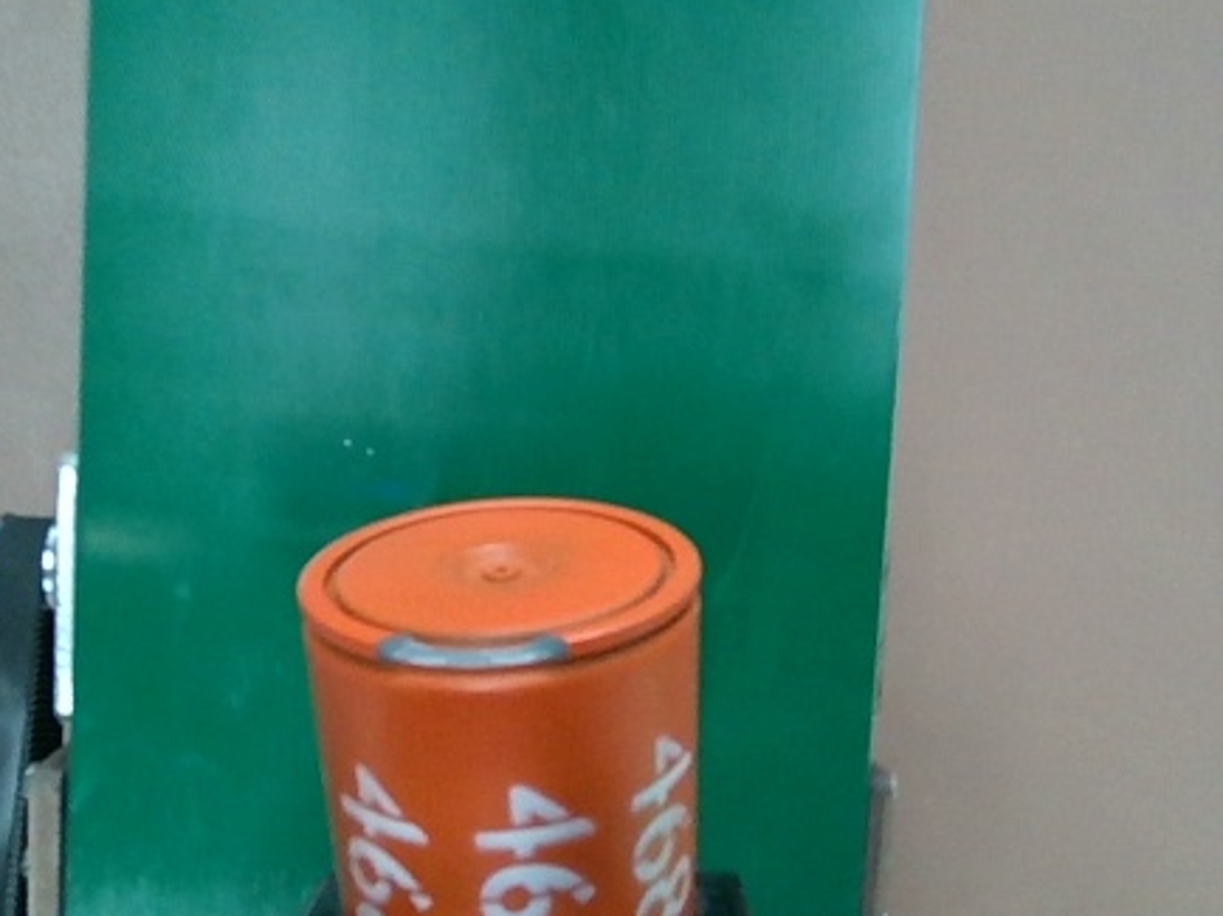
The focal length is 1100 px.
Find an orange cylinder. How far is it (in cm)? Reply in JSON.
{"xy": [500, 649], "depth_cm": 11.1}
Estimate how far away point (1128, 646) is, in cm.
29.9
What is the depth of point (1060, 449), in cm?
29.2
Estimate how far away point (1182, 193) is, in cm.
29.2
